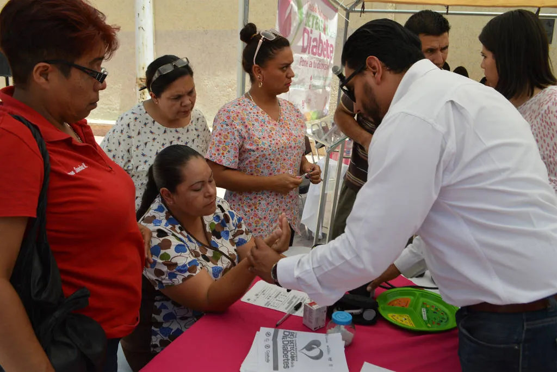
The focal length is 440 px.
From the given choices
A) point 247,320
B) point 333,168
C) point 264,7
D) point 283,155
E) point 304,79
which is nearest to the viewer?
point 247,320

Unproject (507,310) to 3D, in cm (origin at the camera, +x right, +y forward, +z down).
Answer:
(58, 109, 31)

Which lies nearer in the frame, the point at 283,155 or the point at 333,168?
the point at 283,155

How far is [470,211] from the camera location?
107 centimetres

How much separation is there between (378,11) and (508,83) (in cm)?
248

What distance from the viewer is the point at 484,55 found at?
6.58 ft

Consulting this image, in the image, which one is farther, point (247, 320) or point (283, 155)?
point (283, 155)

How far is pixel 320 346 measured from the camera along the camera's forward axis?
1323mm

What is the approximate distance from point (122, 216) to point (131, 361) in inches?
31.6

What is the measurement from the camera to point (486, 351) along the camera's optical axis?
3.61 feet

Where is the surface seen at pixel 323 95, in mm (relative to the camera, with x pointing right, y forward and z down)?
(368, 3533, -736)

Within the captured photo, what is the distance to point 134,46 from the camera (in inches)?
326

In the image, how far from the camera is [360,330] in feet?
4.72

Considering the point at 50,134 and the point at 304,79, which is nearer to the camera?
the point at 50,134

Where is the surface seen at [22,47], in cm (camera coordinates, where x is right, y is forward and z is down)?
(-62, 105, -33)

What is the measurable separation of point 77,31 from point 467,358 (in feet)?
4.28

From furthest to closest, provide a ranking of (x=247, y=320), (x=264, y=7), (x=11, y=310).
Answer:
(x=264, y=7) → (x=247, y=320) → (x=11, y=310)

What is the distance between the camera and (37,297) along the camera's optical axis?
39.7 inches

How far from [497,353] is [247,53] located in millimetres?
1822

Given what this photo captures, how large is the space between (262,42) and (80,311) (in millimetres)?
1613

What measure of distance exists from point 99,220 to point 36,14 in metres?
0.51

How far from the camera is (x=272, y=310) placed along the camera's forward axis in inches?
61.5

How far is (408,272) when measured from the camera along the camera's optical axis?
1660 millimetres
